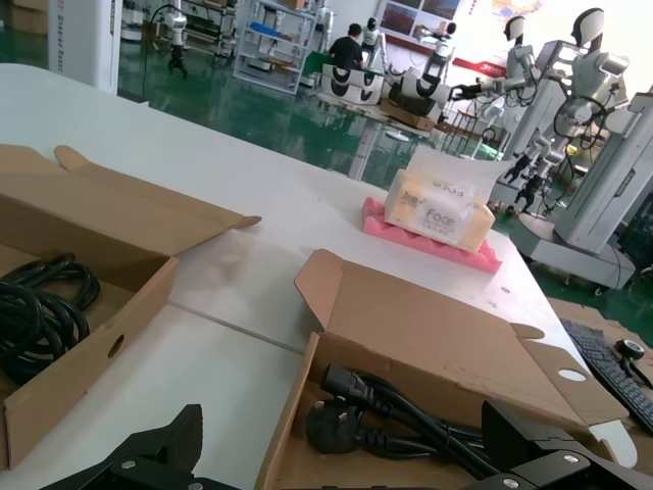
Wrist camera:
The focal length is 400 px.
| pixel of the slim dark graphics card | Not visible |
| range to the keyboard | 1.19 m |
